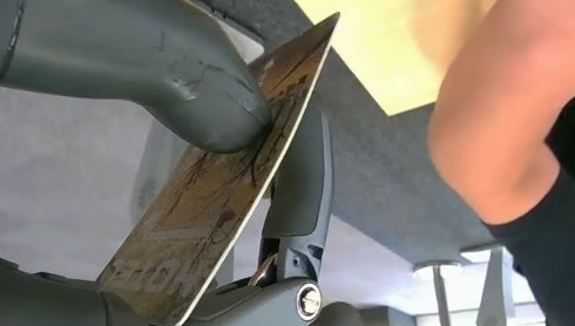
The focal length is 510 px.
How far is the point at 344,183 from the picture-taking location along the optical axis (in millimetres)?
2495

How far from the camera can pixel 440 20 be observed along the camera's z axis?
0.409 meters

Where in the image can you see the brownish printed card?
(228,187)

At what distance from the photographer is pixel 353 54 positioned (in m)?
0.440

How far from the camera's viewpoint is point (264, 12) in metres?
1.436

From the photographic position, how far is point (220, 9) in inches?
56.06

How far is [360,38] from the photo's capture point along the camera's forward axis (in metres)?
0.423

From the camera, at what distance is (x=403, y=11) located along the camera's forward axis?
0.399 meters
